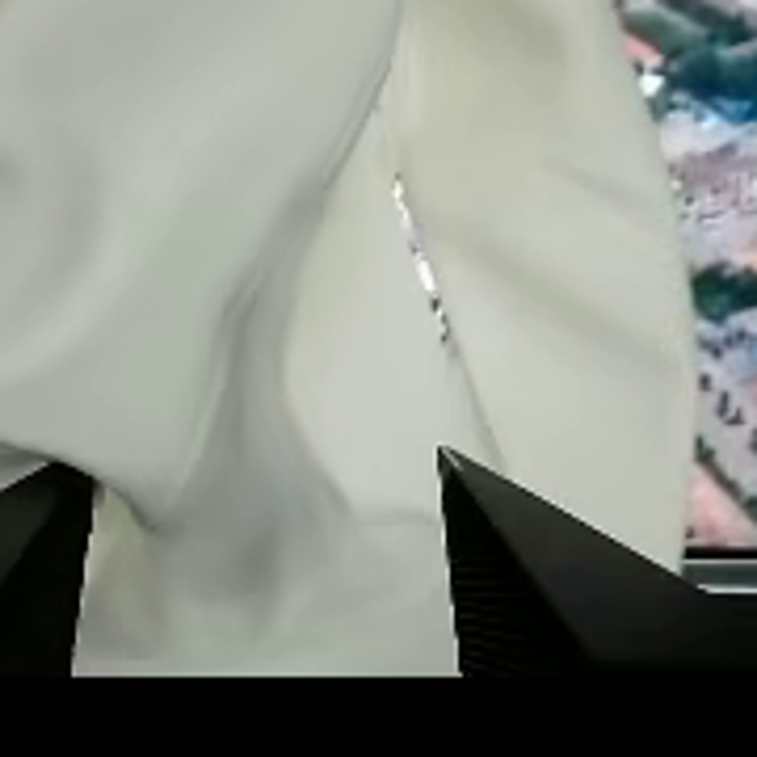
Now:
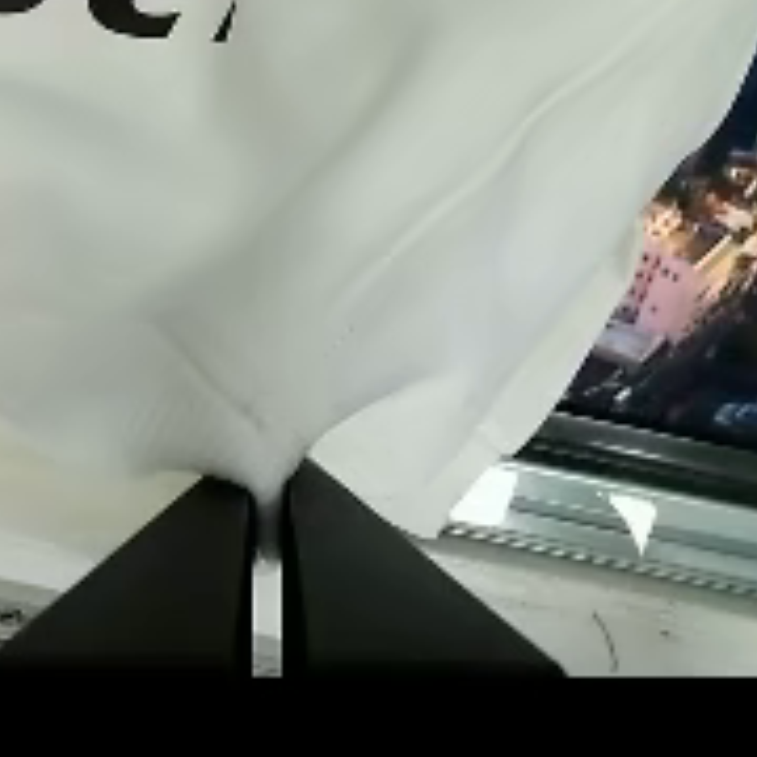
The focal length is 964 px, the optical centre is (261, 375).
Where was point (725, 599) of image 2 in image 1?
out of view
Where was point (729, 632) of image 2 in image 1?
out of view
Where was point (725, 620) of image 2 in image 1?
out of view
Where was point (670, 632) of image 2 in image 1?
out of view
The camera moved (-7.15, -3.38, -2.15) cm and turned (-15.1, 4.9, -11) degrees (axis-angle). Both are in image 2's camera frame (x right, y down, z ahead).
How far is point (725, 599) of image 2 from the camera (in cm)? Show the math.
In image 1: out of view, so can't triangulate
Depth by eye ≈ 39.9 cm
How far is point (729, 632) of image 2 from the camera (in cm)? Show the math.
In image 1: out of view, so can't triangulate
Depth by eye ≈ 40.4 cm
